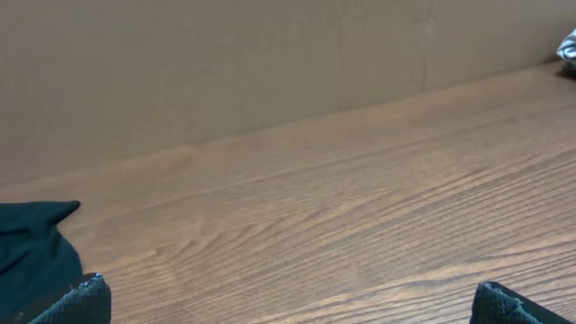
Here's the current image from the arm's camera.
How do the point at (134,308) and the point at (371,156) compare, which is closer to the camera?
The point at (134,308).
how far apart the point at (417,263) and the point at (134,308)
24.8cm.
What's the camera's distance to the point at (417,263)?
32.2cm.
